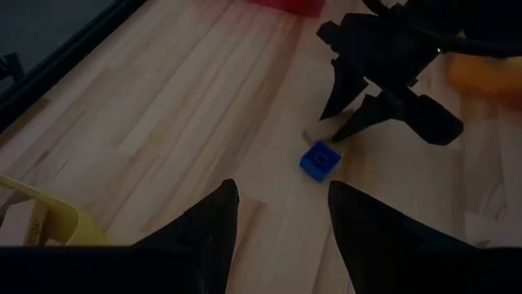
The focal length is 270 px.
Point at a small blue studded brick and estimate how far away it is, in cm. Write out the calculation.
Pixel: (321, 158)
Edge pixels: (308, 174), (330, 148)
Apparent size = √((330 - 308)² + (174 - 148)²) = 34 px
Real size ≈ 3.8 cm
Depth = focal length · real size / apparent size = 270 · 3.8 / 34 = 30.2 cm
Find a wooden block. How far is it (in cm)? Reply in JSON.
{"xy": [20, 229], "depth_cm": 22.0}
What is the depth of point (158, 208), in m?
0.274
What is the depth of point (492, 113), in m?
0.366
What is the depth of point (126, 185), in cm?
28.4
